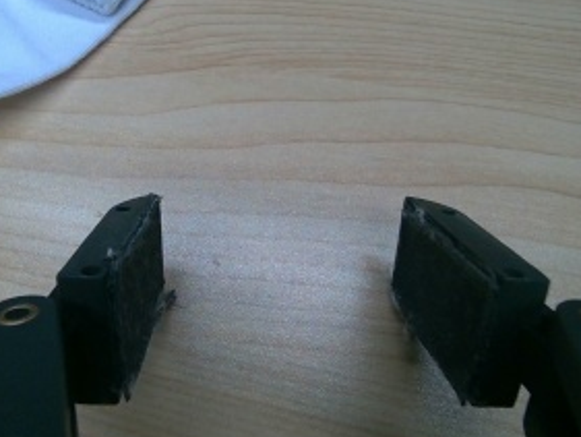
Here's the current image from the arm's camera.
Query: Pick the nearer of the surface at (484,394) and the surface at (178,305).
Result: Should be the surface at (484,394).
Query: Measure how far the surface at (232,185) and the surface at (393,423) are from each other. (Unit: cm)
Result: It comes to 6.7 centimetres.
Query: The surface at (209,425): less than 18 centimetres from camera? Yes or no?
Result: yes
Query: Is the surface at (232,185) further away from the camera than the surface at (133,419)? Yes or no?
Result: yes
